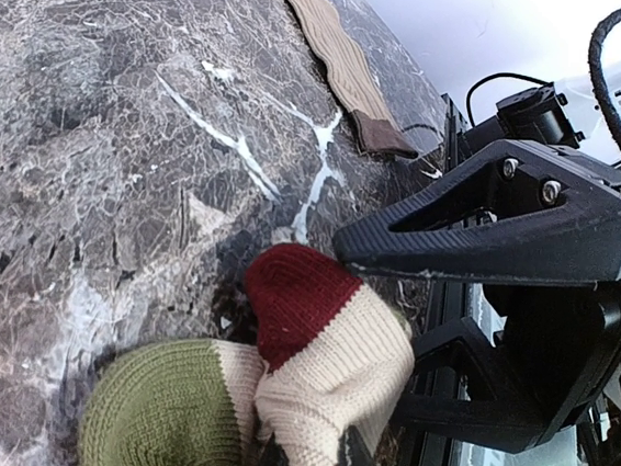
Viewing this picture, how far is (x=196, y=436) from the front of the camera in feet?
0.284

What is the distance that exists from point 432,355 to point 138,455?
11.5 centimetres

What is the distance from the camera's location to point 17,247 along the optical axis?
0.073 metres

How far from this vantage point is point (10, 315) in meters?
0.066

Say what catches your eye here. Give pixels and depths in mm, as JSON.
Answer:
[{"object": "striped sock", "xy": [316, 352], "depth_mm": 91}]

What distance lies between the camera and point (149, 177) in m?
0.112

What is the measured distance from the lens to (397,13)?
1.799ft

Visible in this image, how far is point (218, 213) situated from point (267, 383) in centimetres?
6.2

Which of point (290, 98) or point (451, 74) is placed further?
point (451, 74)

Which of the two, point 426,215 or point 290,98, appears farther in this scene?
point 290,98

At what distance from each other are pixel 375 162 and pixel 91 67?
17.9 centimetres

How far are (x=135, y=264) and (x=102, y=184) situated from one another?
1.03 inches

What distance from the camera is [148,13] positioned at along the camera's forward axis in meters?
0.142

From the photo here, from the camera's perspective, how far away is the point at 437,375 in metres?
0.181

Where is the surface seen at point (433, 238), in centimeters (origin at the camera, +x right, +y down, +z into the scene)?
(3.0, 0.1, 8.9)

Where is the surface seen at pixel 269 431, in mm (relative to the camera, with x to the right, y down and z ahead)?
(-10, 48, 82)

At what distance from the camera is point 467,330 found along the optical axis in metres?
0.148
